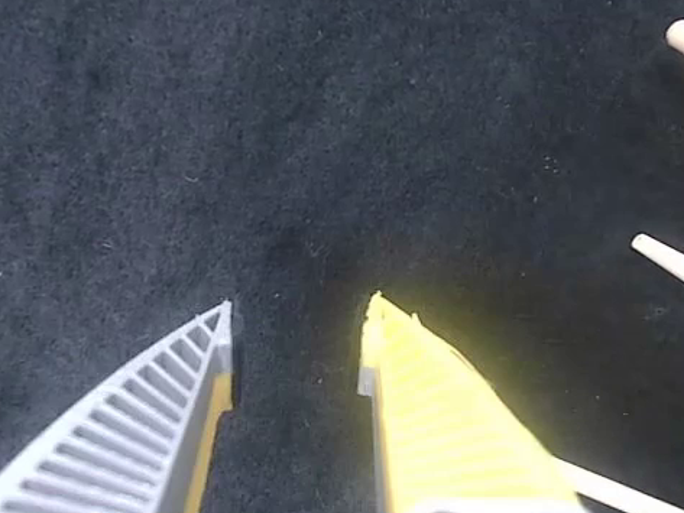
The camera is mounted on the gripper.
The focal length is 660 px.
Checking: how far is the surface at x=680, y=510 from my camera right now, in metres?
0.167m.
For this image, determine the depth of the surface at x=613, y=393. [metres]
0.163m.
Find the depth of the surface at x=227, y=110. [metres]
0.151m.
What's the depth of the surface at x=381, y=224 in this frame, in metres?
0.156m.
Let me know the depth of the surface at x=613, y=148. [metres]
0.158m.
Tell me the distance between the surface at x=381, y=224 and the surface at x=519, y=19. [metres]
0.058m.
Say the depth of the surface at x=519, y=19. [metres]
0.154m.
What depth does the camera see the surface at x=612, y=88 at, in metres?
0.156m.
